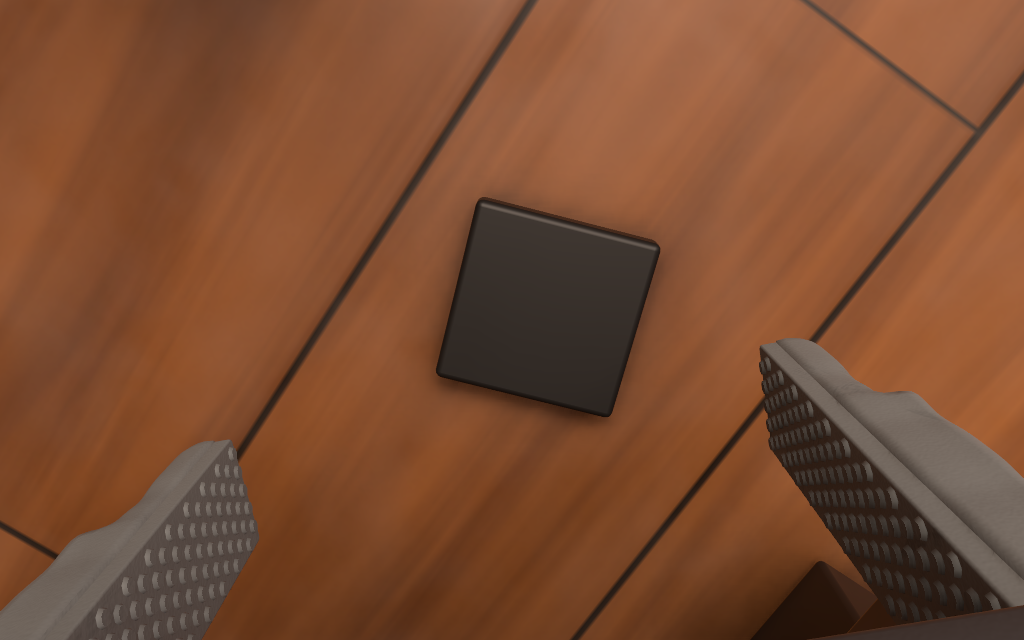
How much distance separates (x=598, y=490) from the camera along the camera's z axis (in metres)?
0.265

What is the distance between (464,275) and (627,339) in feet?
0.160

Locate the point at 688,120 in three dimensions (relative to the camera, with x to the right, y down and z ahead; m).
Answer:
(0.048, -0.054, 0.238)

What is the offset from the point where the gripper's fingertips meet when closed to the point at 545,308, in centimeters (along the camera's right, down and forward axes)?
(1.1, -2.9, 5.7)

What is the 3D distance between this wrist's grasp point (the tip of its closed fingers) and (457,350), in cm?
6.4

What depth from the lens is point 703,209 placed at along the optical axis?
0.800 feet

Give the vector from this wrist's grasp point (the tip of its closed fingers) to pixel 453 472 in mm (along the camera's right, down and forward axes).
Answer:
(-16, 20, 80)

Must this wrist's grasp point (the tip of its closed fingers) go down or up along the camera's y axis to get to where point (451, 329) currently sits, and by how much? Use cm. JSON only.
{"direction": "up", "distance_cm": 2.4}

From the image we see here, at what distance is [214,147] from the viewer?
0.793 feet

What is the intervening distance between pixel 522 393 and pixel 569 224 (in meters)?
0.050

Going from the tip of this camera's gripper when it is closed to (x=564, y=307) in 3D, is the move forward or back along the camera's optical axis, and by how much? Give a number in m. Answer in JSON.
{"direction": "forward", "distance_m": 0.057}

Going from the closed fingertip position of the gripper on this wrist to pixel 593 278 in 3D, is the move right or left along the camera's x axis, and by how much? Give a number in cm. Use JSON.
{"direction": "right", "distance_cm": 2.4}

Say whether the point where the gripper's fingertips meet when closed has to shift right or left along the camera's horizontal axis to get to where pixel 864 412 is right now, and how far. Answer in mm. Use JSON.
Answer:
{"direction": "right", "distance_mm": 57}

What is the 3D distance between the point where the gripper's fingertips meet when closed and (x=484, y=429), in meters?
0.077

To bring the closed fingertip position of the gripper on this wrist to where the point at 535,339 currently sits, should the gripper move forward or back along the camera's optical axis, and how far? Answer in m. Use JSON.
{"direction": "forward", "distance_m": 0.060}

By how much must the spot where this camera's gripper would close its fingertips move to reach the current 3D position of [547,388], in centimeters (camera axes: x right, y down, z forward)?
(1.2, -0.7, 6.3)

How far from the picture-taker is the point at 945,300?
0.818ft

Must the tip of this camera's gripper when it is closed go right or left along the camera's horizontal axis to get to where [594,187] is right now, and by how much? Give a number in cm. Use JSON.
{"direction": "right", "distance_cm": 2.5}

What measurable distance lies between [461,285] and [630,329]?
0.159 ft

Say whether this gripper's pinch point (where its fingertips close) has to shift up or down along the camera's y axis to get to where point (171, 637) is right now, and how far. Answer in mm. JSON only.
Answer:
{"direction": "down", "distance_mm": 26}
